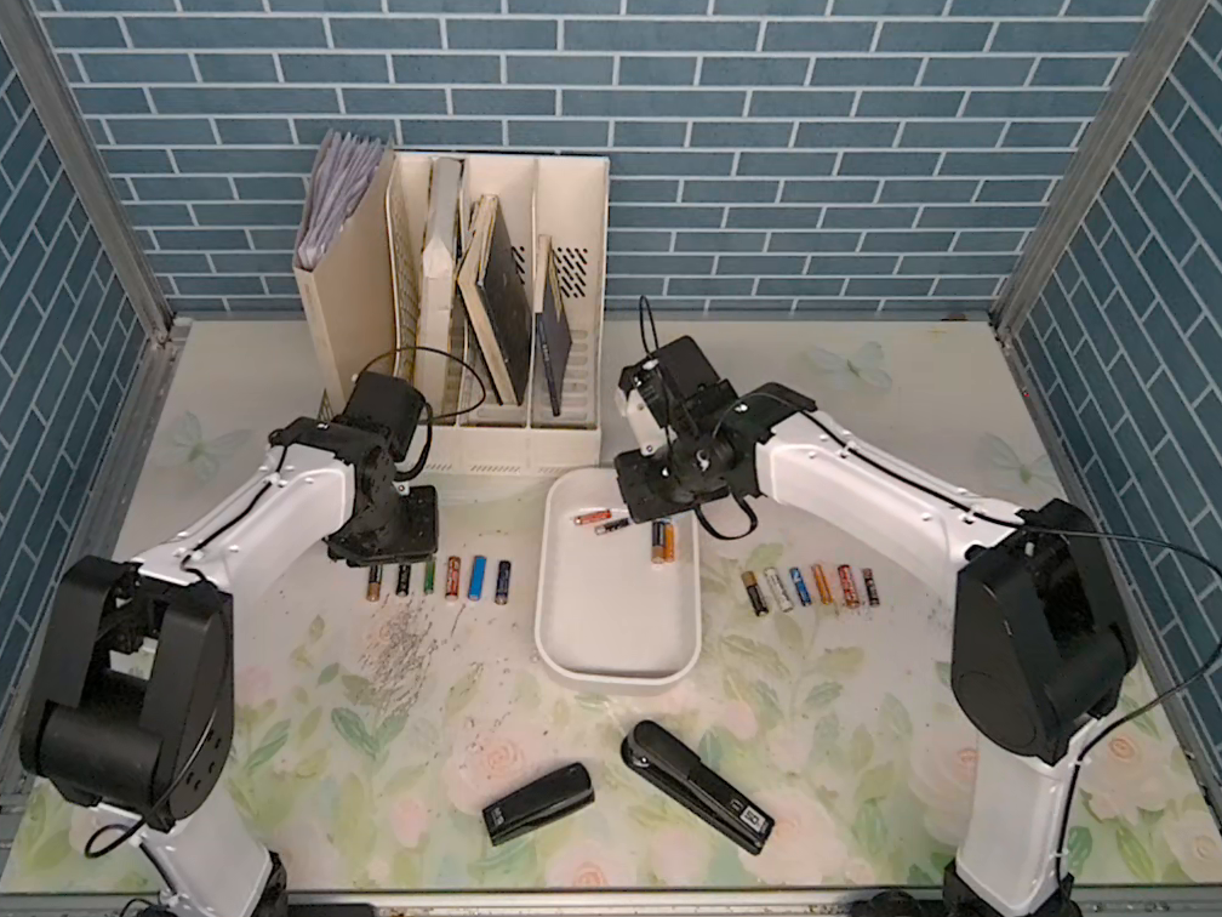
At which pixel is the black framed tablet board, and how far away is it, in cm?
(495, 301), 99.3 cm
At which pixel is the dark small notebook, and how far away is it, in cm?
(554, 340), 119.8 cm
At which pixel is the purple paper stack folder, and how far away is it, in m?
(350, 163), 0.967 m
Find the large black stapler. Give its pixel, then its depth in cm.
(647, 750), 81.0 cm
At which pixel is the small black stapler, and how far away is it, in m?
(567, 790), 0.800 m
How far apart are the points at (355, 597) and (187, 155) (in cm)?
56.4
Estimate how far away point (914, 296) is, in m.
1.250
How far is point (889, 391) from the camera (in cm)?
117.3
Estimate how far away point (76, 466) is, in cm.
107.3
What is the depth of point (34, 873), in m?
0.796
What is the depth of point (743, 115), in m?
1.037
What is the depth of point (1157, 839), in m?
0.818
